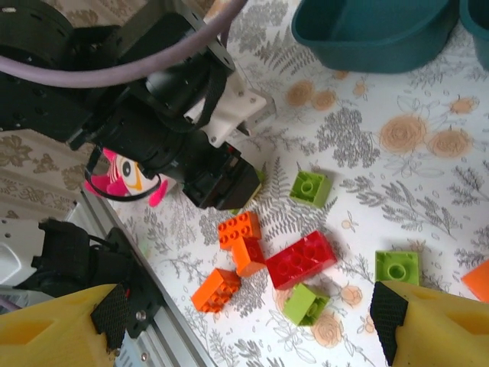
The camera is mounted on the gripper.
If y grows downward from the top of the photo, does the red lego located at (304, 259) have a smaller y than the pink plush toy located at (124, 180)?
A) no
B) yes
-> A) no
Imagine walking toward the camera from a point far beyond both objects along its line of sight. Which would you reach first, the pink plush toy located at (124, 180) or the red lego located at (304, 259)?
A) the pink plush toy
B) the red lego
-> A) the pink plush toy
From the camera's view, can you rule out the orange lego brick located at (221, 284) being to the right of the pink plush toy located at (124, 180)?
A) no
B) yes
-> A) no
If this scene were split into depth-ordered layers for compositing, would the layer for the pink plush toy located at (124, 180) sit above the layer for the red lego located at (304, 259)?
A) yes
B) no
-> B) no
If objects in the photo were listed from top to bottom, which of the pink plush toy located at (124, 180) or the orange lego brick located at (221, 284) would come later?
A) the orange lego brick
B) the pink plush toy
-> A) the orange lego brick
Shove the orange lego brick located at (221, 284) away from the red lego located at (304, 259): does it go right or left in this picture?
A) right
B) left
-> B) left
